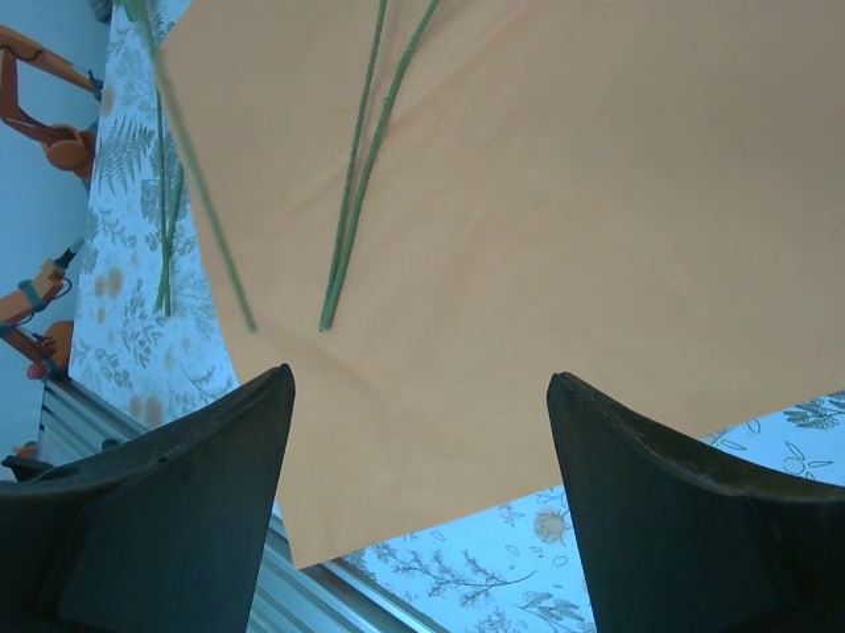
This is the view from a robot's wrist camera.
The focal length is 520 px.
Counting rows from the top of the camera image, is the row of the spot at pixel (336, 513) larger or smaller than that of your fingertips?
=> larger
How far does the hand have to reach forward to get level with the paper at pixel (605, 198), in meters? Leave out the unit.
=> 0.163
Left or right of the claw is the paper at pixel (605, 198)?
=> right
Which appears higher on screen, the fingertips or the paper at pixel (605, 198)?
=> the paper at pixel (605, 198)
